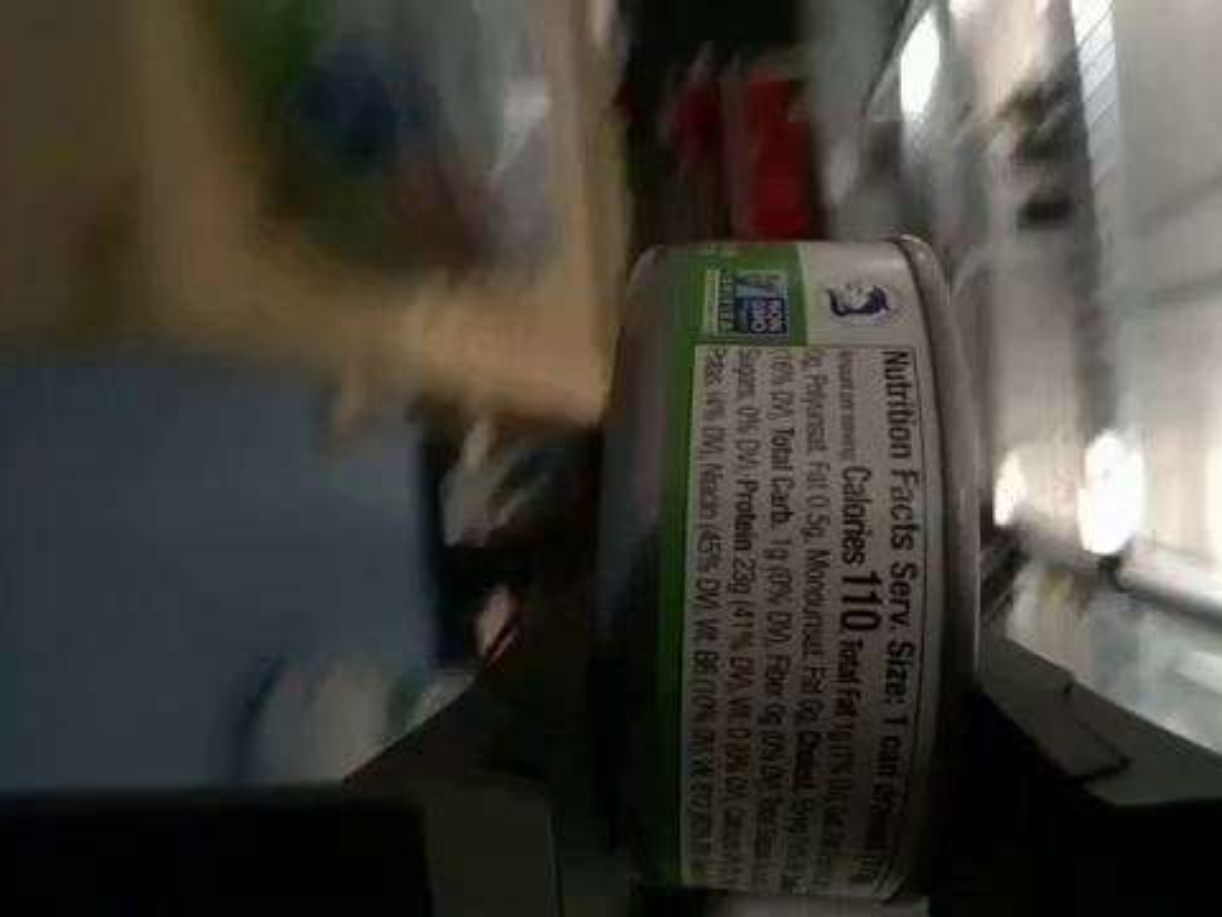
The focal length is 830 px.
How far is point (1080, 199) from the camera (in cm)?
384.4
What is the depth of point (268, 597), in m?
0.419
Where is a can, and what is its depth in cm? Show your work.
Location: (787, 513)
Edge pixels: (600, 563), (977, 571)
Size in the image = √((977 − 600)² + (571 − 563)²) = 377 px
Real size ≈ 3.3 cm
Distance from the camera = focal length × real size / size in the image = 830 × 3.3 / 377 = 7.3 cm
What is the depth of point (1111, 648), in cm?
379.7
